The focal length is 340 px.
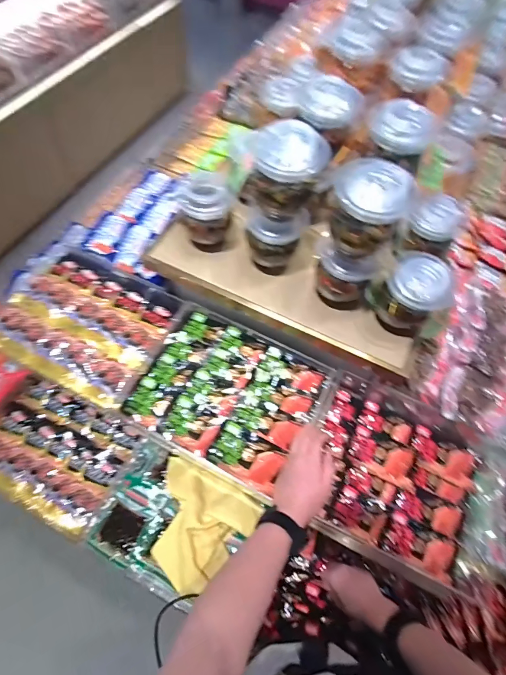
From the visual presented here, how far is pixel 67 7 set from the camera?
1.59 m

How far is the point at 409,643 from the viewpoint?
1.376 ft

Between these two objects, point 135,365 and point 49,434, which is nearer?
point 135,365

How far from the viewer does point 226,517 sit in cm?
62.1

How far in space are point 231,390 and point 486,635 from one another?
0.56 meters

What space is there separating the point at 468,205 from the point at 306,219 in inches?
20.82

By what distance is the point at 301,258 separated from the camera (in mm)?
576

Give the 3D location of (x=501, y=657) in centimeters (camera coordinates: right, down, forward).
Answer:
(38.7, 49.9, 53.3)

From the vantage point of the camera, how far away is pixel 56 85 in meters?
1.63

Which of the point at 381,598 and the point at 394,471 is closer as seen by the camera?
the point at 381,598

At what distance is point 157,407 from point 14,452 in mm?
370

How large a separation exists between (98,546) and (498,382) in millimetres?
758

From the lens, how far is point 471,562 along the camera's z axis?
0.61m

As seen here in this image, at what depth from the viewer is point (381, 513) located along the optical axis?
21.85 inches

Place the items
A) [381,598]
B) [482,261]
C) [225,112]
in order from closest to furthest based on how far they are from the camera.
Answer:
1. [381,598]
2. [482,261]
3. [225,112]

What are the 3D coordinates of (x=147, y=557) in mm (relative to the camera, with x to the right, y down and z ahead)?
(-190, 395, 614)

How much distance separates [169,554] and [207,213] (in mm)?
593

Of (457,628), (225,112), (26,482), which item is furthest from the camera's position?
(225,112)

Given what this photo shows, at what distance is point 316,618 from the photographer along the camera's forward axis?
0.56 metres

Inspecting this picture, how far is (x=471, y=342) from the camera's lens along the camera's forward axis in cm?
60.2

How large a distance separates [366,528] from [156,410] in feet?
1.28

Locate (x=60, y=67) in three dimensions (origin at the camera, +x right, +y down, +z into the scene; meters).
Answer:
(-0.894, -1.249, 1.586)

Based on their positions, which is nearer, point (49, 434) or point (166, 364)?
point (166, 364)
